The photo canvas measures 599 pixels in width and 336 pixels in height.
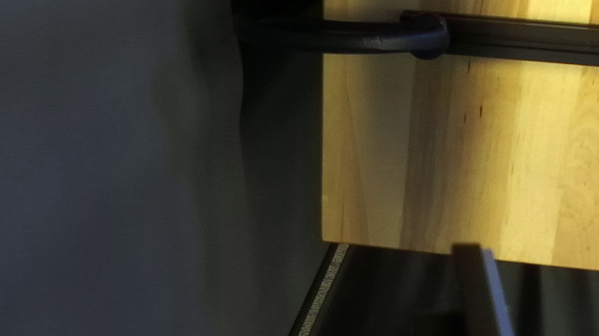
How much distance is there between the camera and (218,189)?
61.8 cm

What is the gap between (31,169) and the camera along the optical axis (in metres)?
0.409

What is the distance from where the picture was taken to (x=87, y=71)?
1.472 feet

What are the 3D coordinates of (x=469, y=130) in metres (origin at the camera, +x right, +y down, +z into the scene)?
(0.106, -0.023, 0.501)

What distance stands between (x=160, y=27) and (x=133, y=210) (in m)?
0.113

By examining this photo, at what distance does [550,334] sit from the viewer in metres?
0.680

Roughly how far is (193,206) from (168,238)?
0.040 meters

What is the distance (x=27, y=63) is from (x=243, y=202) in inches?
10.99

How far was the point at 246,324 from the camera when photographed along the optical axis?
68.6cm

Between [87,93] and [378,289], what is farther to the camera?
[378,289]

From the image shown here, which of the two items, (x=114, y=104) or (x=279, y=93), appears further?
(x=279, y=93)

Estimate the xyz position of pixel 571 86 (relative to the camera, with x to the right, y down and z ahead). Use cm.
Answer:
(16.0, -4.8, 47.5)

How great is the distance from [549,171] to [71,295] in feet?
0.951

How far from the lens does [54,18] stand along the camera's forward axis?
422 millimetres

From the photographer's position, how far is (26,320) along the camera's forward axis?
0.408 meters

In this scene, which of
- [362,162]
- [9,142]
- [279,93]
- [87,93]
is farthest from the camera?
[279,93]

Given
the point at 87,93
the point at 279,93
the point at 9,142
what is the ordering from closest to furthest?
the point at 9,142 < the point at 87,93 < the point at 279,93

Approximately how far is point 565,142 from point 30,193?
0.302 metres

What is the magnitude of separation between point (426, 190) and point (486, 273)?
1.309 feet

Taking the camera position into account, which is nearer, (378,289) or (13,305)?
(13,305)

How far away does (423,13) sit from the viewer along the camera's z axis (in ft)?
1.567

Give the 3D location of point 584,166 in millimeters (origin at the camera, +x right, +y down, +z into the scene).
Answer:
(176, -1, 489)

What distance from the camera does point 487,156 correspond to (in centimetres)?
50.4
